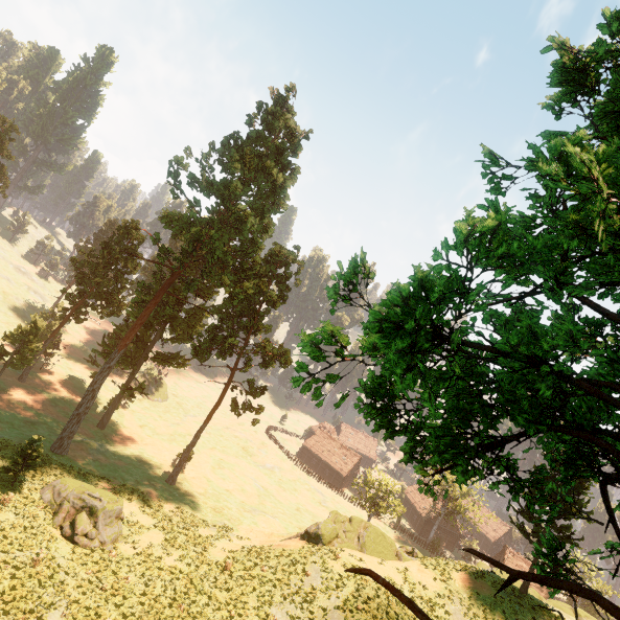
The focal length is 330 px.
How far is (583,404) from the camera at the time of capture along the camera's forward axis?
490 centimetres

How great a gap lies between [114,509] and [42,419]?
20375 mm

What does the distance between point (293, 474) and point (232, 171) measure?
54402 millimetres

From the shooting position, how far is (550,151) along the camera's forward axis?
3.91 metres

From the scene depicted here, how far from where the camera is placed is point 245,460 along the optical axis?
59103 millimetres

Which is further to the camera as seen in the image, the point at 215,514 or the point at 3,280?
the point at 3,280

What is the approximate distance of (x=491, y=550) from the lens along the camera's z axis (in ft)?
255

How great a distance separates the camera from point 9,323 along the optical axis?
5743 cm

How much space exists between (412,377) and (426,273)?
1.27 meters

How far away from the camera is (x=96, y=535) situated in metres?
22.3

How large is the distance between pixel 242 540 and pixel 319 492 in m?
33.6

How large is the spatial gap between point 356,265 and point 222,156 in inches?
1407

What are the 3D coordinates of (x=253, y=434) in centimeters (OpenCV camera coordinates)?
(-1175, 2582, 6998)

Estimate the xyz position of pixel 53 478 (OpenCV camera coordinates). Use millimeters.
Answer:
(-20308, 13311, 26839)

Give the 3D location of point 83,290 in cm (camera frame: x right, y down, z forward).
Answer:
(-2735, -245, 4064)

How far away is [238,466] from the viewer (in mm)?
55164

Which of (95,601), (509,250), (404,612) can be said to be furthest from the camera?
(404,612)

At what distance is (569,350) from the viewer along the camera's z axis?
12.8ft

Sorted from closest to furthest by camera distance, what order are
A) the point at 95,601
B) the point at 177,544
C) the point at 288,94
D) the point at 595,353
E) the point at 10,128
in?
1. the point at 595,353
2. the point at 95,601
3. the point at 177,544
4. the point at 288,94
5. the point at 10,128

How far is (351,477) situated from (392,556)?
51.5 m

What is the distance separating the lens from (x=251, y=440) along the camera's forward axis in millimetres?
67356

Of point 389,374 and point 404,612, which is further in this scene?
point 404,612

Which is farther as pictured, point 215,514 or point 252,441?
point 252,441
